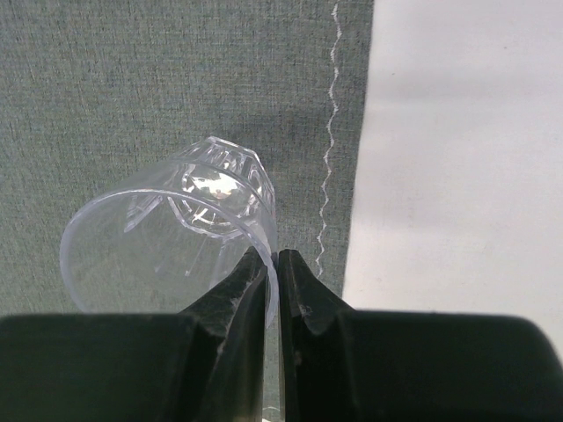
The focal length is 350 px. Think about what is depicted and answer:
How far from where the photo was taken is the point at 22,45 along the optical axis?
0.240m

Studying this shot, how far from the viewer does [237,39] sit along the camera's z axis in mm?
224

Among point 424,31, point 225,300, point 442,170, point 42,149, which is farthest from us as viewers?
point 42,149

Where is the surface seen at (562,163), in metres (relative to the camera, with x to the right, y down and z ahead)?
(0.196, -0.031, 0.236)

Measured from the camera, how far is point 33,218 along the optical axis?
305mm

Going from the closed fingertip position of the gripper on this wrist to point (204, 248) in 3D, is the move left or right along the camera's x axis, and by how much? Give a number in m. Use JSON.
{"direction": "left", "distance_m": 0.046}

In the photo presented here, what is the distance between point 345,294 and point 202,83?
0.683ft

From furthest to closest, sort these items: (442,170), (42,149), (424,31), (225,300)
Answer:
(42,149)
(442,170)
(424,31)
(225,300)

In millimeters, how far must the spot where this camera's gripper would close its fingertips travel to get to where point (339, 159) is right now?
124

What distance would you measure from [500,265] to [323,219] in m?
0.149

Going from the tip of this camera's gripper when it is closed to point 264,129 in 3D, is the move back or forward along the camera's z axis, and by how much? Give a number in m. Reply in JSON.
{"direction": "forward", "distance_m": 0.099}

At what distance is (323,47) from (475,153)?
0.421ft

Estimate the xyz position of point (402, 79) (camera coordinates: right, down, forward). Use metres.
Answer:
(0.081, -0.084, 0.225)

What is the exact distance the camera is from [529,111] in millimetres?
224

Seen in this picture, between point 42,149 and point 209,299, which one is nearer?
point 209,299

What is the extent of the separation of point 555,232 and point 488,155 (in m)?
0.087

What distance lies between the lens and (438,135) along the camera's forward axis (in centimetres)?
23.7

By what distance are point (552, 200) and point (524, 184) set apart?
25 mm

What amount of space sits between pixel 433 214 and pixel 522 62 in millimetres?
113

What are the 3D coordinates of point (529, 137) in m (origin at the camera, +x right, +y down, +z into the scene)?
(0.169, -0.048, 0.231)

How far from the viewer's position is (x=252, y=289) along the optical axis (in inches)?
3.62

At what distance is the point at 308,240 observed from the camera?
0.935ft

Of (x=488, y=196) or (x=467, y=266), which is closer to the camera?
(x=488, y=196)

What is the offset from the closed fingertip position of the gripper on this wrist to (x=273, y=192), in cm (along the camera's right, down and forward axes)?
(-0.2, -3.0, 11.2)

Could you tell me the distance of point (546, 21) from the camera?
202 mm

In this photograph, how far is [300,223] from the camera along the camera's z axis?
27.9cm
